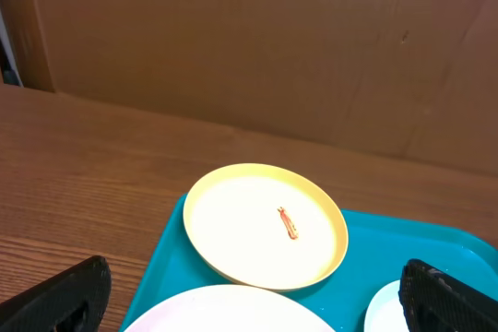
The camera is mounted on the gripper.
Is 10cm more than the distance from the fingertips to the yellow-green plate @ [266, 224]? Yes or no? No
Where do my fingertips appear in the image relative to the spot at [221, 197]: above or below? Below
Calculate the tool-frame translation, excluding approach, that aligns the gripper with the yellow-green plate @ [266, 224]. Right by 1.3cm; down by 14.7cm
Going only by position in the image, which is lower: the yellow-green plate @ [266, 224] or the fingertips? The fingertips
